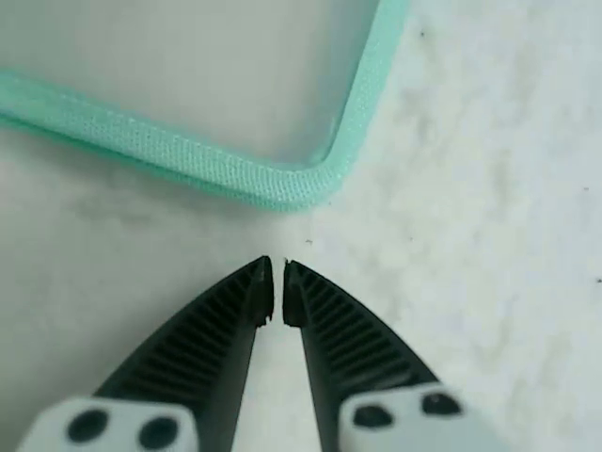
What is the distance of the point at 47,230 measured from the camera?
0.146 metres

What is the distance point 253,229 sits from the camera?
155 mm

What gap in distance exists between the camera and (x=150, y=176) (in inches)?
5.98

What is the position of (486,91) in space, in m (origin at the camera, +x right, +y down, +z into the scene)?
(0.071, -0.054, 0.171)

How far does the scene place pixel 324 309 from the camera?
111 mm

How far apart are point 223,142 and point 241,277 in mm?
56

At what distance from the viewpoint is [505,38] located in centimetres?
17.5

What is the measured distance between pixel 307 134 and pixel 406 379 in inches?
3.87

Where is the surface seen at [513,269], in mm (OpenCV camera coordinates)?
(79, 17, 165)

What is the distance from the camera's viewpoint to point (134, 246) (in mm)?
149

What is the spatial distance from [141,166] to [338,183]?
0.070m

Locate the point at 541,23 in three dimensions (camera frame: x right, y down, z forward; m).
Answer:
(0.097, -0.085, 0.177)

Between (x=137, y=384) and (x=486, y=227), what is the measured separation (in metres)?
0.134

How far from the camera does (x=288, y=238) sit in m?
0.156

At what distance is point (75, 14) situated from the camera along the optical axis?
0.151 metres

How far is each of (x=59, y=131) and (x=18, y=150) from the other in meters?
0.018

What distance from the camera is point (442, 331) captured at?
0.523ft

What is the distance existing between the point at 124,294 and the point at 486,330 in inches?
5.23
